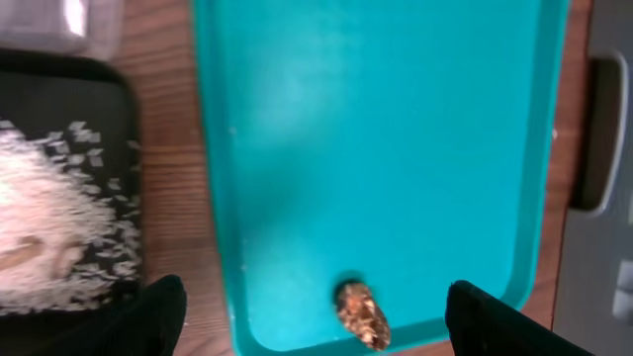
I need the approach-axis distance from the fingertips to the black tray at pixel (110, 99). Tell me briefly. The black tray at pixel (110, 99): 143 mm.
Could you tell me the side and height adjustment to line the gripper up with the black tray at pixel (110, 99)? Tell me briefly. Roughly 137 mm left and 27 mm up.
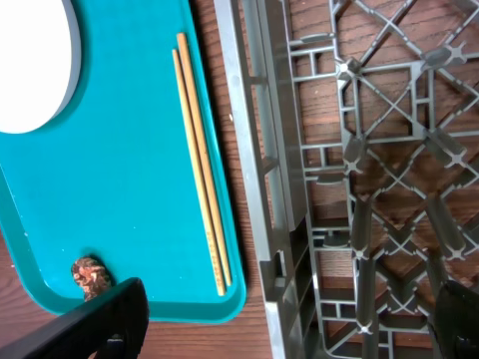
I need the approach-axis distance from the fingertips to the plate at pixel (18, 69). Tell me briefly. The plate at pixel (18, 69): 263 mm.
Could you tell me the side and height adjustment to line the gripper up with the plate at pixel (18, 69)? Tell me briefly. Roughly 272 mm left and 37 mm up.
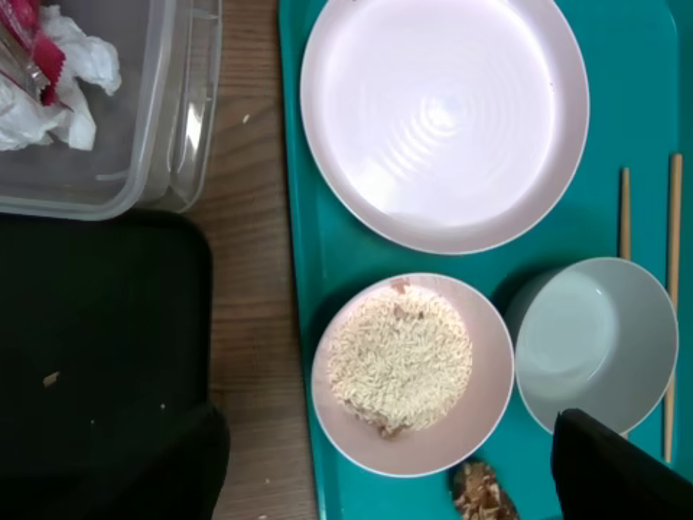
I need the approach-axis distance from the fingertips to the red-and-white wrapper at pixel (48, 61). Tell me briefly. The red-and-white wrapper at pixel (48, 61): 137 mm.
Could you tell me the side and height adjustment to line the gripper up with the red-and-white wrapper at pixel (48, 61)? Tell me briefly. Roughly 141 mm left and 62 mm up.
